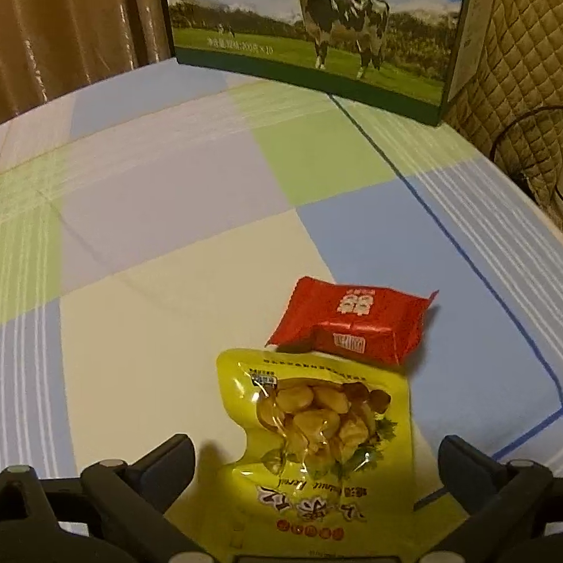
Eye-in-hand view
depth from camera for the green milk carton box at pixel (328, 35)
In m, please. -> About 0.270 metres from the camera.
How far off is the checked tablecloth at pixel (156, 213) from whoever took this picture, in m? -> The camera is 0.238 metres from the checked tablecloth at pixel (156, 213).
What's the distance to the red snack packet at pixel (357, 320) from the camera position, in m? -> About 0.173 metres from the camera.
Estimate the actual length of the red snack packet at pixel (357, 320). In m, please. -> close to 0.062 metres
Say the depth of the yellow snack pouch at pixel (323, 432). In m, please. -> Close to 0.155 metres.
